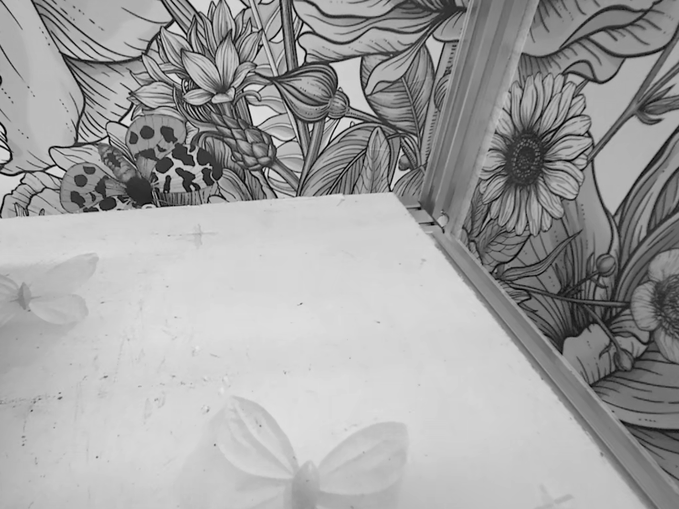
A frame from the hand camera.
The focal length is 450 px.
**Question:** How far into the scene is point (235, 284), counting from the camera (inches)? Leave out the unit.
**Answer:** 13.1

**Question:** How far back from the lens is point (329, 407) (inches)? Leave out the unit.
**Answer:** 10.0

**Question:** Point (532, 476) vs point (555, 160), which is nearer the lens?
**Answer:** point (532, 476)

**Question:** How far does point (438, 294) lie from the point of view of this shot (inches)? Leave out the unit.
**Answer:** 14.1

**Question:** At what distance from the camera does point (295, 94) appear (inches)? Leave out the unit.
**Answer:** 16.9

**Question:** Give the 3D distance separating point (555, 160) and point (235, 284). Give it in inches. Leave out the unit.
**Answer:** 10.7

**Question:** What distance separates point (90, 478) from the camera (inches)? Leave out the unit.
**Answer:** 7.6

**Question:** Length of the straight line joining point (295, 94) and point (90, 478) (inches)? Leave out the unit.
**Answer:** 13.6

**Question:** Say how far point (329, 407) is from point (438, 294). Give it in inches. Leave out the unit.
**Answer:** 5.5

